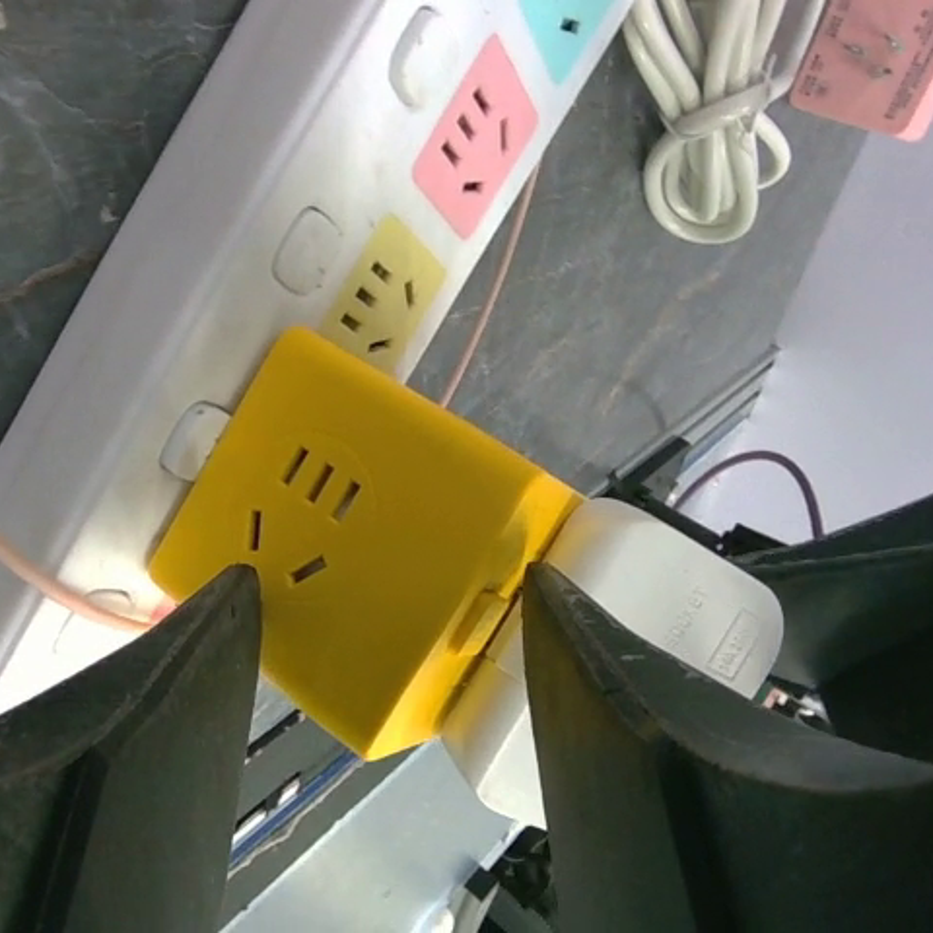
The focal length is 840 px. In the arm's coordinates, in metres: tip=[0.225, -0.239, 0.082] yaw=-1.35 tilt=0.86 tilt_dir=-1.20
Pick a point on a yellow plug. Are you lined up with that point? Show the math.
Yellow plug: pixel (387, 516)
Where the gripper would land, going straight down: (387, 574)
Error right in the image ≈ 0.006 m
Error up in the image ≈ 0.008 m
Image right, in the arm's axes = (cos(yaw), sin(yaw)) = (cos(-1.35), sin(-1.35)) = (0.219, -0.976)
Image up, in the arm's axes = (-sin(yaw), cos(yaw)) = (0.976, 0.219)
Move = error right × image right + error up × image up = 0.006 × (0.219, -0.976) + 0.008 × (0.976, 0.219) = (0.009, -0.004) m
New position = tip + move = (0.225, -0.239) + (0.009, -0.004) = (0.234, -0.243) m
Length of the move = √(0.009² + (-0.004)²) = 0.010 m
Lined up (within 0.02 m)? 0.010 < 0.02, so yes
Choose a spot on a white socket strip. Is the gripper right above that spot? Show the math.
White socket strip: pixel (319, 105)
Where the gripper would land, going straight down: (387, 574)
Error right in the image ≈ 0.032 m (measured in the arm's xy plane; from this camera angle, the point appears left of the landing spot)
Error up in the image ≈ 0.061 m
Image right, in the arm's axes = (cos(yaw), sin(yaw)) = (cos(-1.35), sin(-1.35)) = (0.219, -0.976)
Image up, in the arm's axes = (-sin(yaw), cos(yaw)) = (0.976, 0.219)
Move = error right × image right + error up × image up = 0.032 × (0.219, -0.976) + 0.061 × (0.976, 0.219) = (0.067, -0.018) m
New position = tip + move = (0.225, -0.239) + (0.067, -0.018) = (0.292, -0.257) m
Length of the move = √(0.067² + (-0.018)²) = 0.069 m
Lined up (within 0.02 m)? 0.069 ≥ 0.02, so no
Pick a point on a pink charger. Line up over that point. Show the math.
Pink charger: pixel (891, 47)
Where the gripper would land, going straight down: (387, 574)
Error right in the image ≈ 0.402 m
Error up in the image ≈ -0.014 m (measured in the arm's xy plane; from this camera angle, the point appears above the landing spot)
Image right, in the arm's axes = (cos(yaw), sin(yaw)) = (cos(-1.35), sin(-1.35)) = (0.219, -0.976)
Image up, in the arm's axes = (-sin(yaw), cos(yaw)) = (0.976, 0.219)
Move = error right × image right + error up × image up = 0.402 × (0.219, -0.976) + (-0.014) × (0.976, 0.219) = (0.074, -0.395) m
New position = tip + move = (0.225, -0.239) + (0.074, -0.395) = (0.299, -0.634) m
Length of the move = √(0.074² + (-0.395)²) = 0.402 m
Lined up before moving (within 0.02 m)? 0.402 ≥ 0.02, so no
